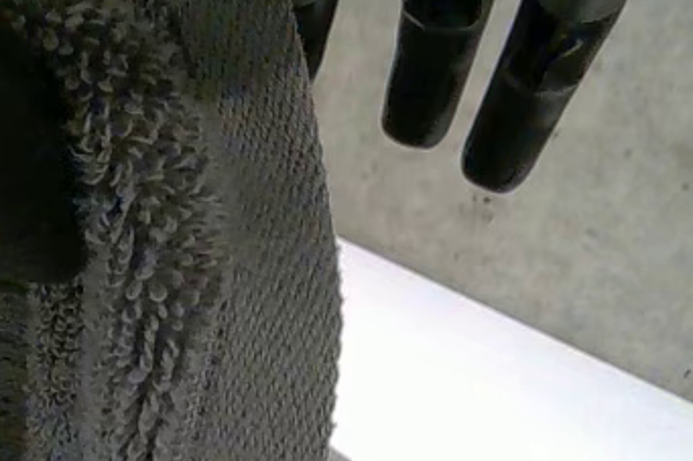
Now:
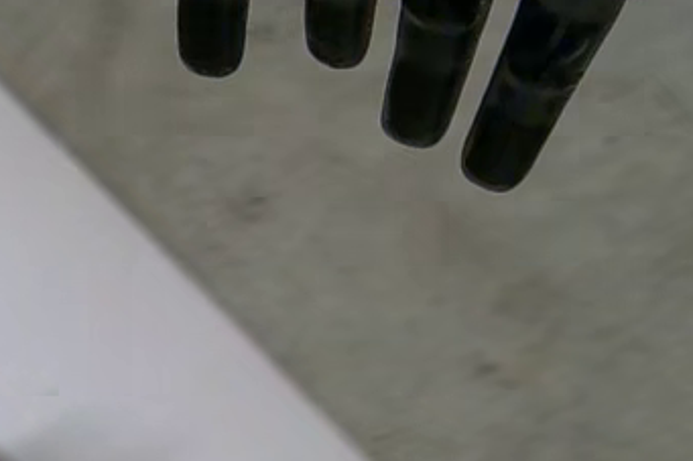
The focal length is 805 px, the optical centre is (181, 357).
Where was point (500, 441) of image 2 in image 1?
out of view
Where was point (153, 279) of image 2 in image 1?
[419, 299]
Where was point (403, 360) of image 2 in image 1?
[686, 294]
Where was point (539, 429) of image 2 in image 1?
out of view
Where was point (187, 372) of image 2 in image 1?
[484, 367]
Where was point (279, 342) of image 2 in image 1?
[553, 317]
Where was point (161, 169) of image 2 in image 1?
[391, 204]
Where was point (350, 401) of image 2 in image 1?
[644, 348]
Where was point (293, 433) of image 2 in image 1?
[601, 393]
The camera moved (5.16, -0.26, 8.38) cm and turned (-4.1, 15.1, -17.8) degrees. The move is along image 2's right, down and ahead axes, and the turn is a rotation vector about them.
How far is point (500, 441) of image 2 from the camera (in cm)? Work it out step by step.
Same point in image 1: out of view, so can't triangulate
Estimated depth ≈ 55.3 cm
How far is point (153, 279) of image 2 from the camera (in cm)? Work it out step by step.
Same point in image 1: (419, 299)
Lens distortion: small
With the camera's turn undone = (419, 299) rotated by (4.1, -15.1, 17.8) degrees = (219, 286)
Shift in x = 219 − 153 = 66 px
Pixels from centre = 219 − 181 = 38 px
Depth = (focal length × move right − pixels from centre × move ahead) / shift = (805 × 5.16 − 38 × 8.38) / 66 = (4153.8 − 318.44) / 66 = 3835.36 / 66 = 58.1 cm
